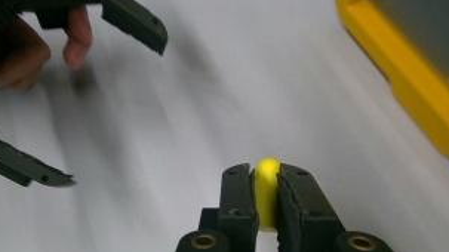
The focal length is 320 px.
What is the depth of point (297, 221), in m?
0.074
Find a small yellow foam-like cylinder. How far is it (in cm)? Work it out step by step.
Pixel: (268, 168)
Opposite edges: (264, 230), (267, 159)
Apparent size = sqrt((267 - 264)**2 + (230 - 159)**2) = 71 px
True size ~ 2.1 cm
Distance = focal length * true size / apparent size = 320 * 2.1 / 71 = 9.5 cm
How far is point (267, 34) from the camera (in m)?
0.248
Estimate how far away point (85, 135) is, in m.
0.238
